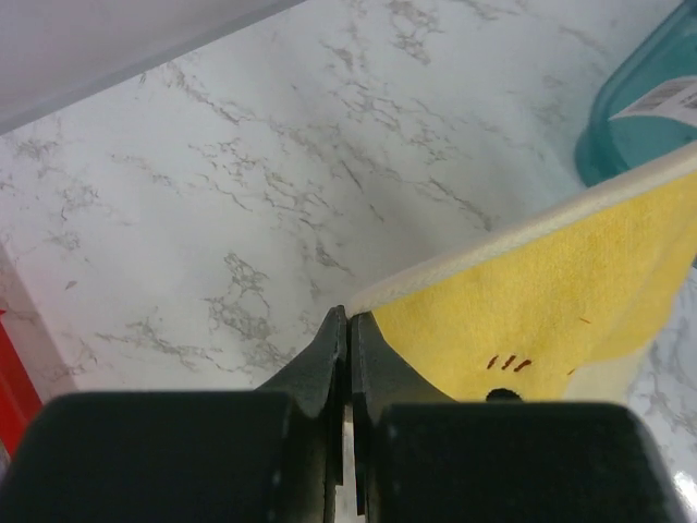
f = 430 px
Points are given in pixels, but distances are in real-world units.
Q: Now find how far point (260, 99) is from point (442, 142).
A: 205 millimetres
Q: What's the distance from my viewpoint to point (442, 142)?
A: 477 millimetres
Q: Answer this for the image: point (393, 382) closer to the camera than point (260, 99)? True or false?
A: true
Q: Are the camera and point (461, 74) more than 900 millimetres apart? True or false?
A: false
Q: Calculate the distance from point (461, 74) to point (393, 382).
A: 495 millimetres
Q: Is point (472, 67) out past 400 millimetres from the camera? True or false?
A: true
